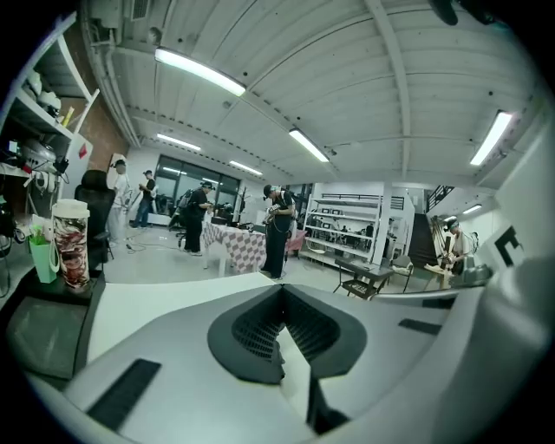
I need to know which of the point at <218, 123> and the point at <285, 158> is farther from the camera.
the point at <285, 158>
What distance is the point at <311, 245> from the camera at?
3.93 m
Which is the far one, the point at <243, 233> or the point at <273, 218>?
the point at <273, 218>
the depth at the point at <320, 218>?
3.94 m
